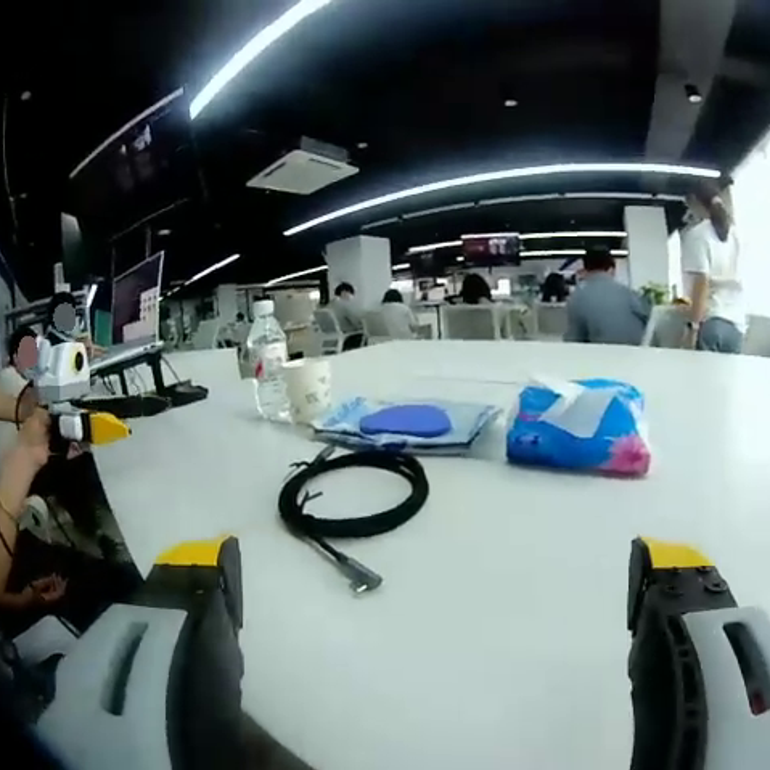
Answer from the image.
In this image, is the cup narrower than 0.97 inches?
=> nope
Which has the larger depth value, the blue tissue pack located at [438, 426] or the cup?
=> cup
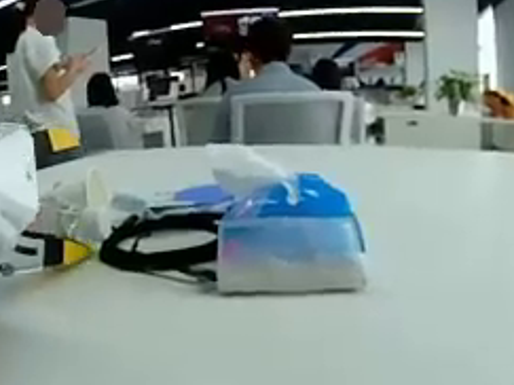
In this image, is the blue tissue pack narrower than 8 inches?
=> yep
